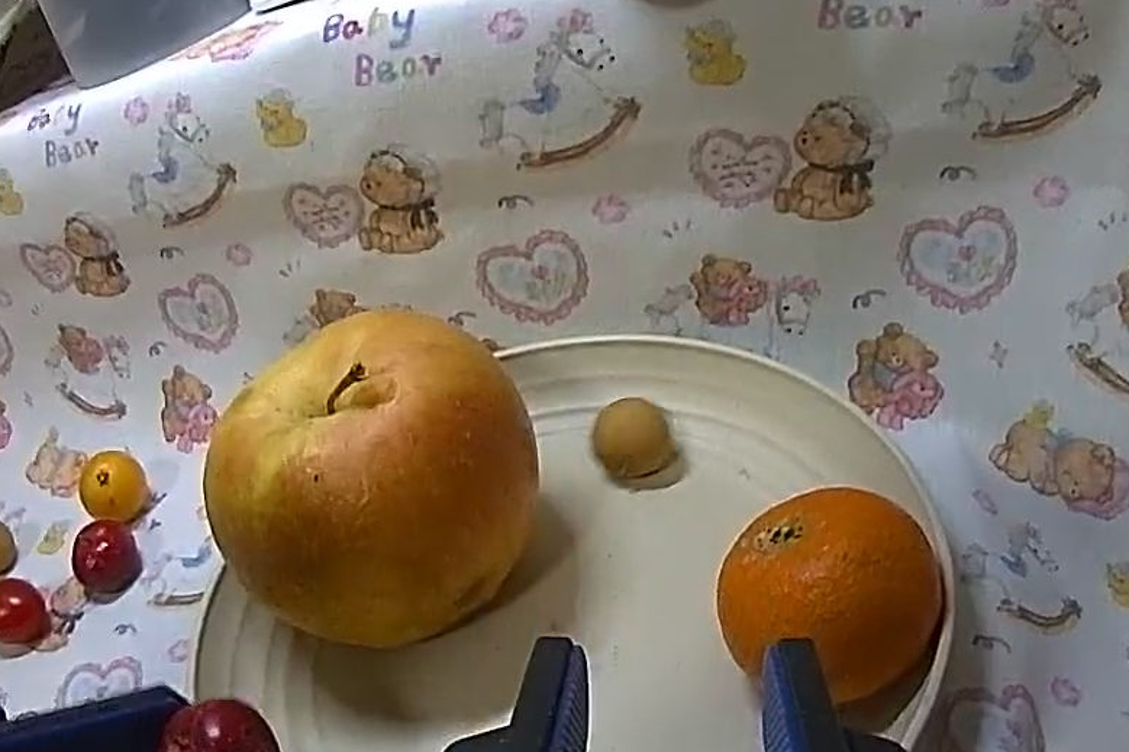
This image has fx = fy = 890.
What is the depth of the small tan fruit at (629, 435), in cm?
25.9
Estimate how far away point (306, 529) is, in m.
0.176
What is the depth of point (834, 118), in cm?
22.8
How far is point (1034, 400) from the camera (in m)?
0.256
